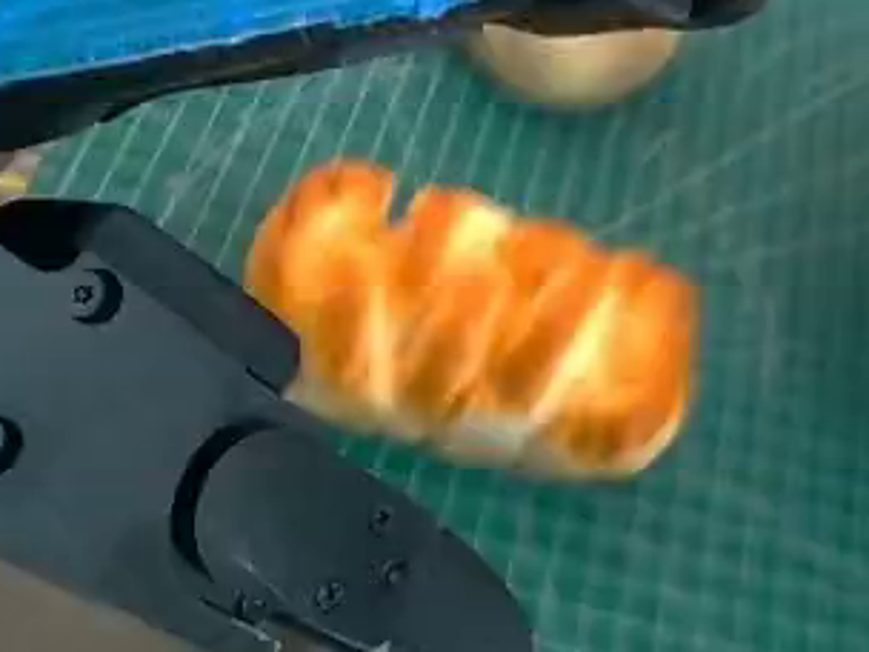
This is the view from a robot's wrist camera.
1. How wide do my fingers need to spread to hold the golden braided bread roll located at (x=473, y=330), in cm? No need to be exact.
Somewhere near 6 cm.
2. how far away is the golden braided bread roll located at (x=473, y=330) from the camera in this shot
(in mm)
It's about 239 mm away.
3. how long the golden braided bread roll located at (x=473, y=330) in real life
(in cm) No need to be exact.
I'd guess 10 cm.
